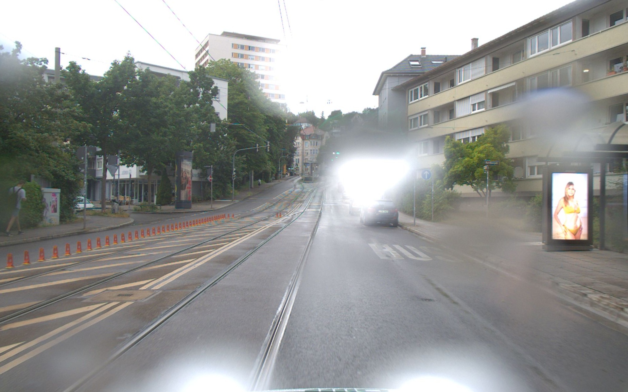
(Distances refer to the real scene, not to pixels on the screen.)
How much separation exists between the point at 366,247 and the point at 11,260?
345 inches

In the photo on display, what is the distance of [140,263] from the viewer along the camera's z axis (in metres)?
11.6

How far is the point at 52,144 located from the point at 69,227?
6.22 m

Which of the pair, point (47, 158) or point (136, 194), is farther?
point (136, 194)

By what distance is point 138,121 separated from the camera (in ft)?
121

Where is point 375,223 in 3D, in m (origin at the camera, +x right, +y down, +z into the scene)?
(2.96, 1.57, 27.79)

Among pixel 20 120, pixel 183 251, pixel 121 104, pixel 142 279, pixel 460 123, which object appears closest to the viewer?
pixel 142 279

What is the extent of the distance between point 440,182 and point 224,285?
98.4ft

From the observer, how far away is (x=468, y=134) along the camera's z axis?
149 ft

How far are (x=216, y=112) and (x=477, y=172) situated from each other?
3126 cm

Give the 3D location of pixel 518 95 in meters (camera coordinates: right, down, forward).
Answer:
(15.76, -7.34, 41.82)

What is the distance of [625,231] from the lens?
44.3ft

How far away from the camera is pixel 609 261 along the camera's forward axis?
1128cm

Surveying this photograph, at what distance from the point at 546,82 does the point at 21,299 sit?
127 feet

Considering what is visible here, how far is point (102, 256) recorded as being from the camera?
1265cm

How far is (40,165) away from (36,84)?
3.64 meters

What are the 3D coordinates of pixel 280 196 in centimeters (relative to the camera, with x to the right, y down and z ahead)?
(-492, 40, 6673)

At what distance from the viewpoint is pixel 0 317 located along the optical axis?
656 centimetres

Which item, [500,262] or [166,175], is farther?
[166,175]

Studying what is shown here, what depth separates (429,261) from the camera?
12.4m

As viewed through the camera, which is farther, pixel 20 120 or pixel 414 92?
pixel 414 92

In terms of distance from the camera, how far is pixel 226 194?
65.6 meters

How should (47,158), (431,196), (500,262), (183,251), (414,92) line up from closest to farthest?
(500,262), (183,251), (47,158), (431,196), (414,92)
